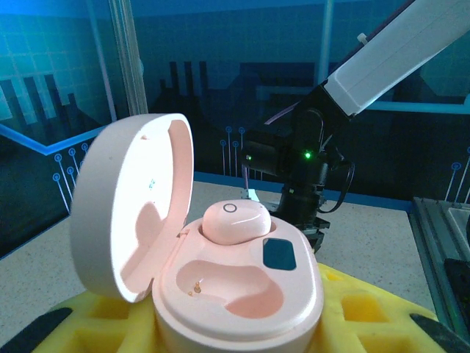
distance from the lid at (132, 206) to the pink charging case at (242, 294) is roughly 4.0 cm
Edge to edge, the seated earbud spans 2.3 cm.
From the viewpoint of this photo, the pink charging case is 7.4 cm away.
